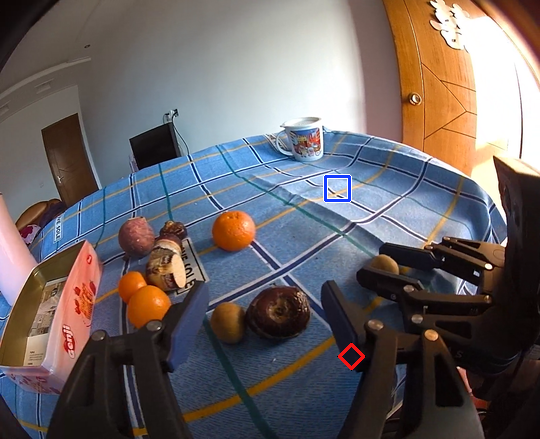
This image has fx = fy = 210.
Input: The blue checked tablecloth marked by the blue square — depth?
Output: roughly 0.311 meters
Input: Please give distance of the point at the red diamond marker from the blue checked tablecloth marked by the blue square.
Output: roughly 0.284 meters
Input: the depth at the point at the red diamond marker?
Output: roughly 0.066 meters
